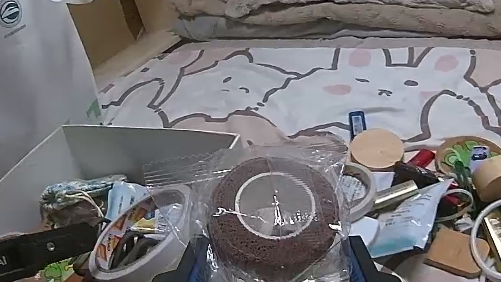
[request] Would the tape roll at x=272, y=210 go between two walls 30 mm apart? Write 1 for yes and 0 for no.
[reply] 0
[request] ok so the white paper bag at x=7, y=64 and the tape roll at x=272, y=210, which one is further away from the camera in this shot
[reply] white paper bag
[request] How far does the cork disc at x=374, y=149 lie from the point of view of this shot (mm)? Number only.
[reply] 405
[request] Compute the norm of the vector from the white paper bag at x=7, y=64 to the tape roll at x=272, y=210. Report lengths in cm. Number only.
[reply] 45.7
